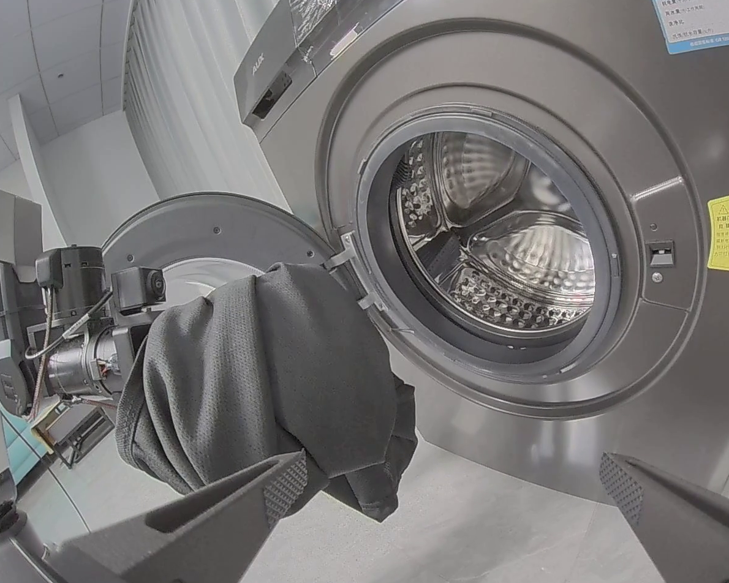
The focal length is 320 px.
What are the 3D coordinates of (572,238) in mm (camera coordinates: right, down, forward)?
(366, -99, 484)

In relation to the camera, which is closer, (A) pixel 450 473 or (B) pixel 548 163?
(B) pixel 548 163

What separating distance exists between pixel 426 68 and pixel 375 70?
0.059 metres

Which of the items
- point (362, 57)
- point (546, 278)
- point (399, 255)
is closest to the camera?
point (362, 57)

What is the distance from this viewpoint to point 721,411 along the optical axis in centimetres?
16.2

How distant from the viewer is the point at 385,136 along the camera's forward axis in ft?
0.999

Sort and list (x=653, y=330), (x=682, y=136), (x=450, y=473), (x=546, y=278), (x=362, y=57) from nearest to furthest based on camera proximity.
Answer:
(x=682, y=136) < (x=653, y=330) < (x=362, y=57) < (x=546, y=278) < (x=450, y=473)

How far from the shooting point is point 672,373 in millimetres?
192

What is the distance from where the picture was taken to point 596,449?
0.309 m

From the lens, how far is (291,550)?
2.016 ft

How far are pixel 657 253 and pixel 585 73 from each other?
141mm

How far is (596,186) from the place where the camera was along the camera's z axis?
0.186 meters

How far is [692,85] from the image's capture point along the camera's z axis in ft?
0.325

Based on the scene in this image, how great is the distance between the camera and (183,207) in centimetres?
39.9

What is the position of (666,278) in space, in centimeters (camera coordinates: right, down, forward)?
(22.3, -1.1, 16.9)

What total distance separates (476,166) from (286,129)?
349 millimetres

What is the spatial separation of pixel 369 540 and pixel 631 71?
0.795m

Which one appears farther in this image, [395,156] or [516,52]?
[395,156]

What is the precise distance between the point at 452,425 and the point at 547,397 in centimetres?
25.4

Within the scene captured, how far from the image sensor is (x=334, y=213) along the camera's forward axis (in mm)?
458

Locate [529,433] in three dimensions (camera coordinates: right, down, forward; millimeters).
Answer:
(230, 210, 392)

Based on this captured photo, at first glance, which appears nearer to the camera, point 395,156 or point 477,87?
point 477,87

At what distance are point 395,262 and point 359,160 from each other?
0.523 feet
